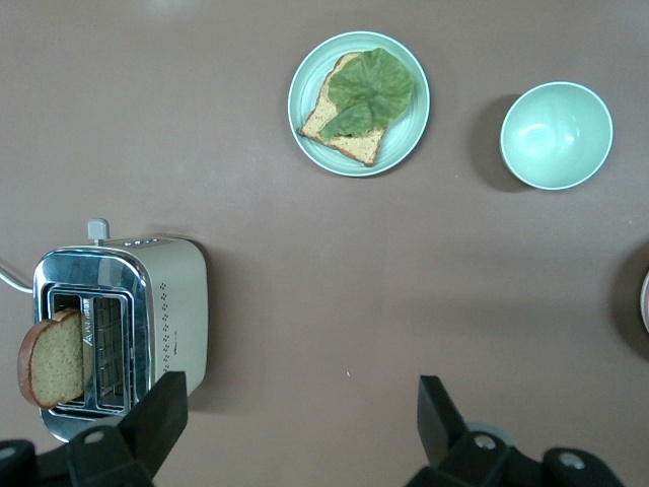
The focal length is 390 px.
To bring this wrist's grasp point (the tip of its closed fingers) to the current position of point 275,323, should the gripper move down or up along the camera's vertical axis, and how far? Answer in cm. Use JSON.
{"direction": "down", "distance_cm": 5.6}

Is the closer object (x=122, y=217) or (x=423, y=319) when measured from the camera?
(x=423, y=319)

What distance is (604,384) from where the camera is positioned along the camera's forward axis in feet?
1.86

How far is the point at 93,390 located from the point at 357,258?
15.19 inches

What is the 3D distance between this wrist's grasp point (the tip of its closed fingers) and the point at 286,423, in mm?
525

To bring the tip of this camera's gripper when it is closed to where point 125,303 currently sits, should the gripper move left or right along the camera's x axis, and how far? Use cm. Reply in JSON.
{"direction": "left", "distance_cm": 22.5}

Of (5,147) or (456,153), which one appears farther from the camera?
(5,147)

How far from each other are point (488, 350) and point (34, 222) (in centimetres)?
76.0

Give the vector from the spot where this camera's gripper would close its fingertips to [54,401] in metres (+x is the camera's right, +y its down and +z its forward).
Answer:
(-0.309, 0.117, 0.290)

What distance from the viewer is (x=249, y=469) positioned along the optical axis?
652mm

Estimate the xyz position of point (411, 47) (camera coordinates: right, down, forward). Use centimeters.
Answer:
(11.9, -28.6, 55.6)

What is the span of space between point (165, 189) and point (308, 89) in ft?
0.89

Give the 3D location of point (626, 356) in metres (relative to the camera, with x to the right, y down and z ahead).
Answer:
(0.430, 0.157, 0.562)

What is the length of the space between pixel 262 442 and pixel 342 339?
22.5 cm

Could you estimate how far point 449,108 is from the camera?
1.831 feet

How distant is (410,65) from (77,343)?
22.24 inches

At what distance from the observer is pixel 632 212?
1.777ft

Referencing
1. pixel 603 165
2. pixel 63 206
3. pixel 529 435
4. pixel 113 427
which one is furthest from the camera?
pixel 63 206

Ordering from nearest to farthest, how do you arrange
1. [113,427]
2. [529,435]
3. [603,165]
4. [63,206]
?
[113,427] < [603,165] < [529,435] < [63,206]

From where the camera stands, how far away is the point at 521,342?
577mm

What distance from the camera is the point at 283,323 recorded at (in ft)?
2.03

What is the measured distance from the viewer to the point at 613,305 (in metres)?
0.56

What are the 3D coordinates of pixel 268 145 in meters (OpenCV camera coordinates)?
(-0.090, -0.155, 0.594)

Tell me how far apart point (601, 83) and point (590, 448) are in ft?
1.72

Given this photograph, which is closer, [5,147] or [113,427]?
[113,427]

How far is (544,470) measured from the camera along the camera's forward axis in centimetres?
9.7

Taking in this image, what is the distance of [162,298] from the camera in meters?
0.48
